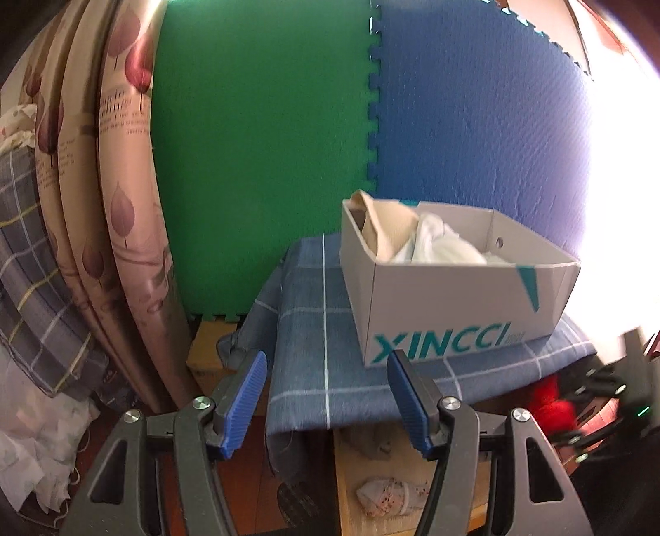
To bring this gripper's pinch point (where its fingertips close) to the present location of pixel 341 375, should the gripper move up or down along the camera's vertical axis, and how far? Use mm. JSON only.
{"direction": "down", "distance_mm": 52}

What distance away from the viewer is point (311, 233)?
2.009 feet

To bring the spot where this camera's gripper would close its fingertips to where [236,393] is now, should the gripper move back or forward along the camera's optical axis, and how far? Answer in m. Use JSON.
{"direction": "back", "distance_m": 0.051}

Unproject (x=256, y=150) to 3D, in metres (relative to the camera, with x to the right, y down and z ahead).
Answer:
(-0.158, -0.305, 0.507)

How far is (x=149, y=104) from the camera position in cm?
29.9

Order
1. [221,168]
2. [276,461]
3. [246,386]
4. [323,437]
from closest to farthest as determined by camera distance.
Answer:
[246,386] → [276,461] → [323,437] → [221,168]

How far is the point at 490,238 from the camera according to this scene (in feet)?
1.321

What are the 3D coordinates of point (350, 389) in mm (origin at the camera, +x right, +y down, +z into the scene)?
(22, 95, 217)

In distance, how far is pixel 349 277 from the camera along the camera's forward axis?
32.1cm

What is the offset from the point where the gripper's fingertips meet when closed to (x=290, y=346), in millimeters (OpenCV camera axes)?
(-38, 32, 135)

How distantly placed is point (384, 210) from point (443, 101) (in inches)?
16.63

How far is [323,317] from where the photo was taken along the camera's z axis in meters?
0.311

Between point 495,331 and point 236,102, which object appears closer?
point 495,331

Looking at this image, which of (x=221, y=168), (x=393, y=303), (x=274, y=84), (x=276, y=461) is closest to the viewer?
(x=393, y=303)

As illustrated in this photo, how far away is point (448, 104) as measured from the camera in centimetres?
44.7

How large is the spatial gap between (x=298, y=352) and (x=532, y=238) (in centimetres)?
37.6

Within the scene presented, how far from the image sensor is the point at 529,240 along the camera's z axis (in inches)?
11.86

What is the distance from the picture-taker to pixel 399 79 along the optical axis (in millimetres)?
420

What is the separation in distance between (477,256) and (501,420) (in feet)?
0.790

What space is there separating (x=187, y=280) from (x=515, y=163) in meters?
0.988

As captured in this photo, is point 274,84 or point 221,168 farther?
point 221,168

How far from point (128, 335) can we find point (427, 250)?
68.6 centimetres

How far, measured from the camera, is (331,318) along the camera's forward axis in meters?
0.310

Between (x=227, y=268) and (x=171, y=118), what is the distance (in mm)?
428

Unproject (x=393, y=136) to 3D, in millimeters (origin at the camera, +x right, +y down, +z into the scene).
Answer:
(155, -342, 505)

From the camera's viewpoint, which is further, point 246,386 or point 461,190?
point 461,190

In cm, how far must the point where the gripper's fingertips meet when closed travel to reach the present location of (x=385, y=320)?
9.5
